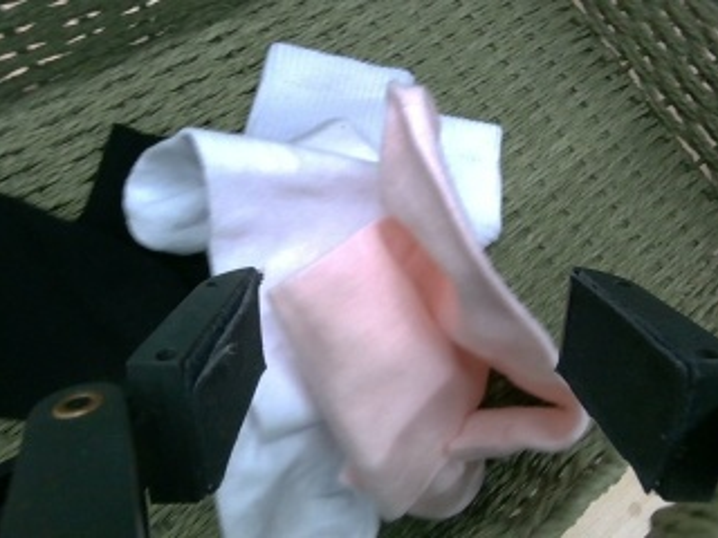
1. Tell me the distance between the camera and the spot at (12, 50). A rough figure will do.
around 19 cm
2. Estimate the distance between the camera and the spot at (288, 72). A rough figure will do.
around 22 cm
3. Camera-to-spot at (164, 28) range? A rough figure will do.
around 22 cm
4. How far from the camera would you say the spot at (333, 115) is? A rough figure will do.
around 22 cm
5. Tell me how far it is between the spot at (288, 72) and the spot at (12, 50). A rough figure will do.
around 11 cm
6. How far away does the spot at (470, 214) sit from the point where this was shot? A rough figure will do.
around 22 cm
